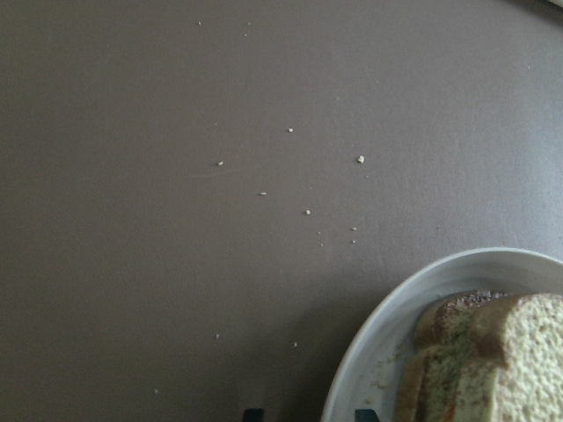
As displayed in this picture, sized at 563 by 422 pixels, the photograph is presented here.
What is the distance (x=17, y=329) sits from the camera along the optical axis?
0.503ft

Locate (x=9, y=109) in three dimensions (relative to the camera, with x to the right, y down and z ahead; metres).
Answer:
(-0.117, -0.045, 0.174)

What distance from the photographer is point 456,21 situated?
10.52 inches

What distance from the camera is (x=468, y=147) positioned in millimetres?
239

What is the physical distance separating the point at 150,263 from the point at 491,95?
22.6cm

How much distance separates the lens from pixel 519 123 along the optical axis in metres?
0.26

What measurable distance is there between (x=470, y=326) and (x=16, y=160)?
200 millimetres

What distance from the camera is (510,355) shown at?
0.15m

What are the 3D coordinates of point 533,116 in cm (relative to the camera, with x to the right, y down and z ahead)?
(16.2, -6.2, 26.2)

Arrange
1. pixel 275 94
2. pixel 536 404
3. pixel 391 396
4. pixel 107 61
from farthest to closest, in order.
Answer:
pixel 275 94
pixel 107 61
pixel 391 396
pixel 536 404

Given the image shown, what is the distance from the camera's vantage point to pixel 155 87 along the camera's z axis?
0.20 meters

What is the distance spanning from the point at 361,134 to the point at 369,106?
0.063 ft

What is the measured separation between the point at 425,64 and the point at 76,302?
0.746 feet

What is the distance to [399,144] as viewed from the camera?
226 millimetres

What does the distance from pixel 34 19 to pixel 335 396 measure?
215 millimetres

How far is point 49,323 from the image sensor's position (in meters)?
0.16

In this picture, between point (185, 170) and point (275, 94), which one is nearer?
point (185, 170)

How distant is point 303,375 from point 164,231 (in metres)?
0.09

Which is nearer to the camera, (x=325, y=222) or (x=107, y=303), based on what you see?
(x=107, y=303)

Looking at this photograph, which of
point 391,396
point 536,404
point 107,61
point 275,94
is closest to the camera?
point 536,404

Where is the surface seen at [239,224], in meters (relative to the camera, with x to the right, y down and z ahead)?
(-0.019, 0.005, 0.188)

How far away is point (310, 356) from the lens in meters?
0.18

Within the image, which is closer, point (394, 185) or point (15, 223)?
point (15, 223)
